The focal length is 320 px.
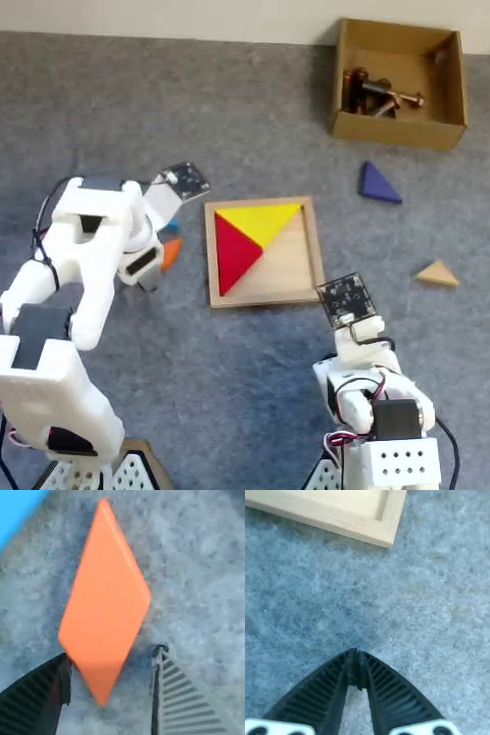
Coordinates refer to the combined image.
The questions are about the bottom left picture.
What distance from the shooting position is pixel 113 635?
0.363ft

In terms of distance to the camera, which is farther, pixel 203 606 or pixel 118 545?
pixel 203 606

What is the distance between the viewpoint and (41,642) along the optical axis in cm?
12.0

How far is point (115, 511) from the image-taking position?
10.3 centimetres

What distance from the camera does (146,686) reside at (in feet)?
0.433

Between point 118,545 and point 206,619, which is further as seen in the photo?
point 206,619

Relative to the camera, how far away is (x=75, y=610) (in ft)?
0.354

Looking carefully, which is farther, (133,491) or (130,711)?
(130,711)

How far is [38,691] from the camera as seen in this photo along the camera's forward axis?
101mm

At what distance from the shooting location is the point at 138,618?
0.107 m

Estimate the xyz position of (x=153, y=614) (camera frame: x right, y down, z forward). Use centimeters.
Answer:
(1.1, 0.1, 11.8)

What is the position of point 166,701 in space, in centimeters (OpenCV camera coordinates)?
(1.3, 2.6, 9.6)

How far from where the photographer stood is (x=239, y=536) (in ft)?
0.357

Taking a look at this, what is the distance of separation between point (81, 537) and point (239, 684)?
0.083 metres

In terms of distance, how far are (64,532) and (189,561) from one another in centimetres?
4.2

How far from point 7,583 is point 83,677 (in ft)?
0.146

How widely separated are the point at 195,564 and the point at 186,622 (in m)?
0.022
